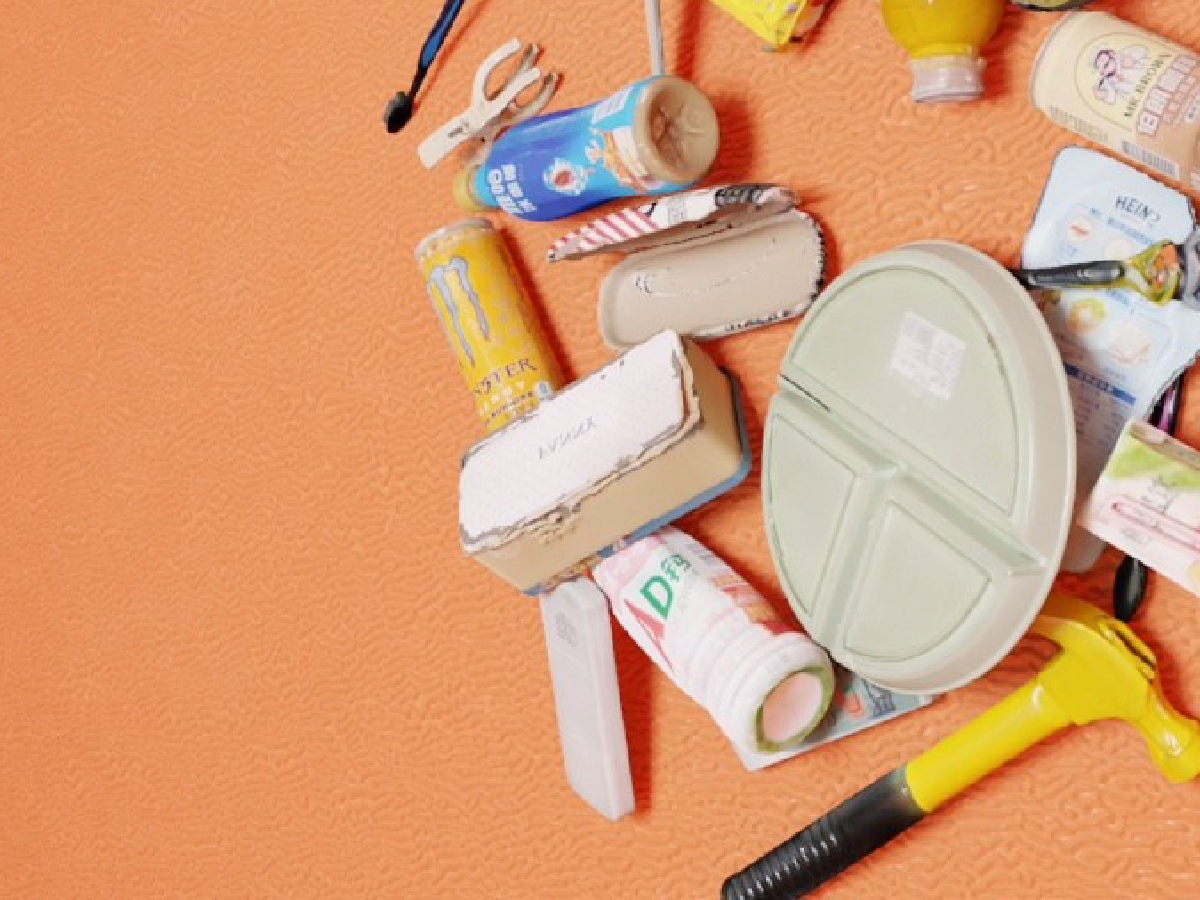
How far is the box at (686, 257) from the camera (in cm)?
92.7
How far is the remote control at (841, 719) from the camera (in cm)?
90.1
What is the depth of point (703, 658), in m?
0.884
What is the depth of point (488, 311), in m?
0.992
